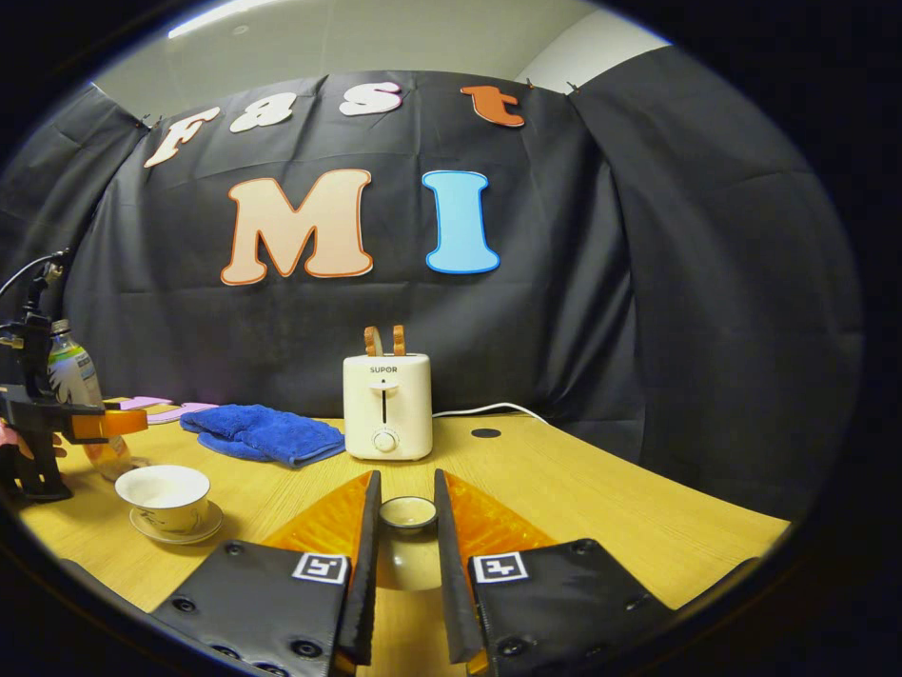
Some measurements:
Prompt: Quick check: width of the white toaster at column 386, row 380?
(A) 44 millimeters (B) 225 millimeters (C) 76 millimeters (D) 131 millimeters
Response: D

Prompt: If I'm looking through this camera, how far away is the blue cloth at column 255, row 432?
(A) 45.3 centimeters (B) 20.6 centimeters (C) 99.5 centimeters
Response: A

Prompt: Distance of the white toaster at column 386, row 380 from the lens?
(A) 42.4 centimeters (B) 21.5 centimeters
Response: A

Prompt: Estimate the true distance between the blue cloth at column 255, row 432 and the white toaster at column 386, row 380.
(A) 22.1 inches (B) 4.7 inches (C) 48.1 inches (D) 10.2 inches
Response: D

